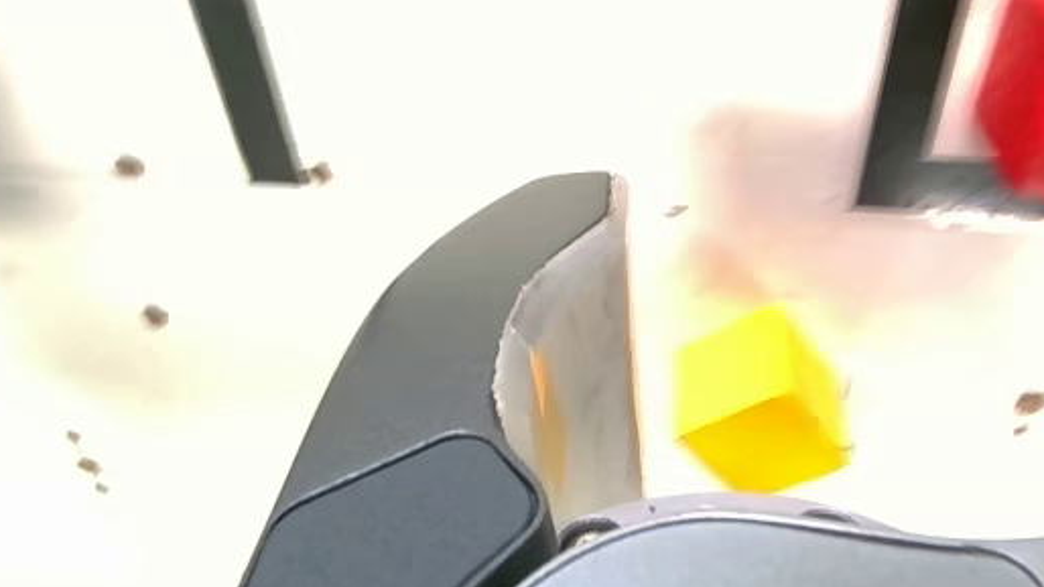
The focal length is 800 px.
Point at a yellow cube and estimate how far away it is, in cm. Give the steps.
Pixel: (760, 407)
Edge pixels: (719, 329), (795, 481)
Size in pixels = sqrt((795 - 719)**2 + (481 - 329)**2) = 170 px
Actual size ~ 5.5 cm
Depth = focal length * actual size / size in pixels = 800 * 5.5 / 170 = 25.9 cm
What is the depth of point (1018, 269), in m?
0.244
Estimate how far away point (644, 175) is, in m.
0.237
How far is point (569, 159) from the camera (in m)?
0.236
